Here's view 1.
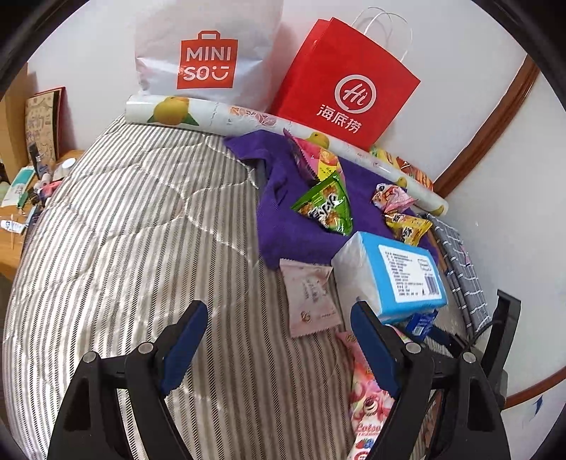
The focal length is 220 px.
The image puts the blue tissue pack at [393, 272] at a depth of 19.4 cm.
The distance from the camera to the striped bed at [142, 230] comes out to 17.8 cm.
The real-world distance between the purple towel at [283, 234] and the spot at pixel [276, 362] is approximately 11.5 cm.
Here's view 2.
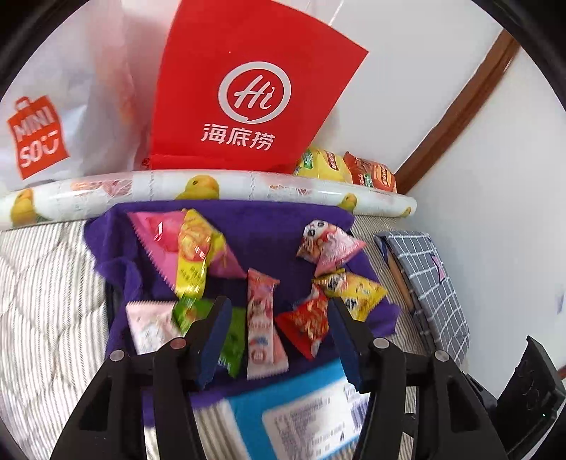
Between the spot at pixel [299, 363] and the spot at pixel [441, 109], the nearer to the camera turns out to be the spot at pixel [299, 363].
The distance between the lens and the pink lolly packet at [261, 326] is 19.1 cm.
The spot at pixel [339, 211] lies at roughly 34.4 cm from the camera.
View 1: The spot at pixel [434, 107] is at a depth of 42.8 cm.
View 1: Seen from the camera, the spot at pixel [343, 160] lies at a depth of 37.9 cm.
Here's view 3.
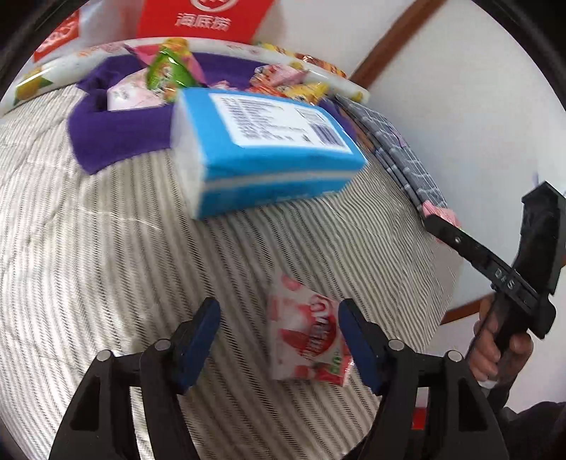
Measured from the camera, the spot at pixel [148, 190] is 13.7 cm away.
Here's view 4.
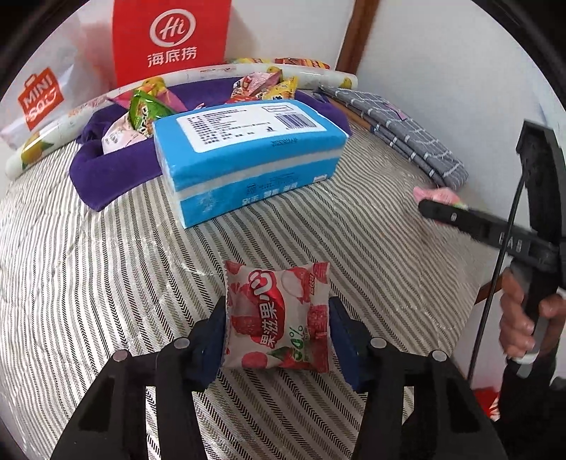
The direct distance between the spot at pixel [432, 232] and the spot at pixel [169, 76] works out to 46.6 cm.
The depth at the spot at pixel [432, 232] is 21.2 cm.
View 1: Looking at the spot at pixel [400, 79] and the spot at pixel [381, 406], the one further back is the spot at pixel [400, 79].
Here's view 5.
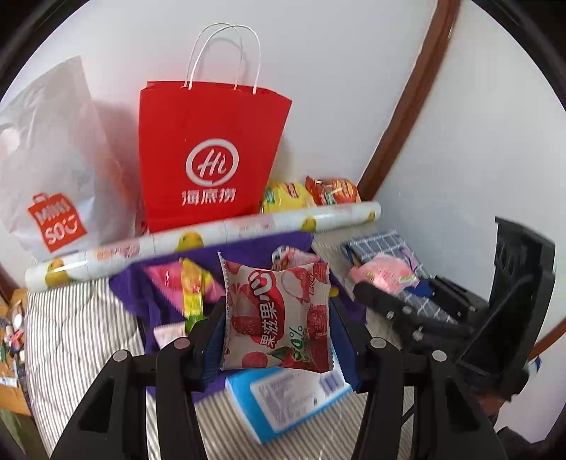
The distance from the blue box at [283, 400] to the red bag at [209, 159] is 34.0 cm.
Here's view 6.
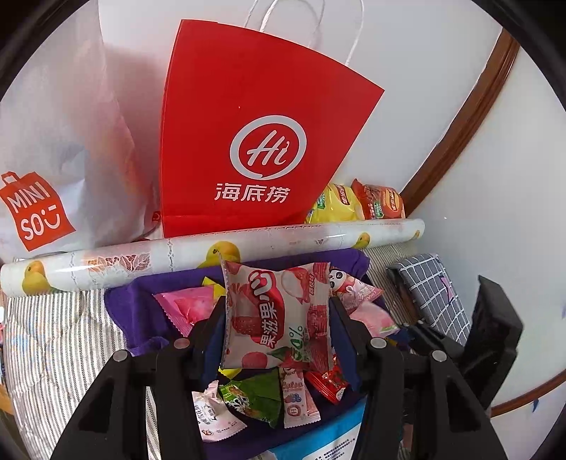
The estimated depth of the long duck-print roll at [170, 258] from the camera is 21.4 cm.
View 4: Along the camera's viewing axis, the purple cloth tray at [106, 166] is 14.1 cm out.
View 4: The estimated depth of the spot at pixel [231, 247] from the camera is 15.4 cm.
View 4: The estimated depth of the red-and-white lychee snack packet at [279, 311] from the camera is 10.7 cm.
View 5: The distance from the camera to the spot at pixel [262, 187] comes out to 40.4 cm.
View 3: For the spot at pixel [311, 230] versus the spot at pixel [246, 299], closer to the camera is the spot at pixel [246, 299].
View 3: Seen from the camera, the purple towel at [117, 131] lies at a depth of 11.5 cm.
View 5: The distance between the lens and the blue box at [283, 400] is 19.8 cm.
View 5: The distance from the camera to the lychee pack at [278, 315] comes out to 10.6 cm.
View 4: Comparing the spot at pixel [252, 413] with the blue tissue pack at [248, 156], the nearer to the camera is the spot at pixel [252, 413].
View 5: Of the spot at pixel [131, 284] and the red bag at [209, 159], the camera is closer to the spot at pixel [131, 284].
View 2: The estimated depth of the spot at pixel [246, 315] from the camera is 20.3 cm.
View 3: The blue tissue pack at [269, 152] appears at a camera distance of 12.2 cm.
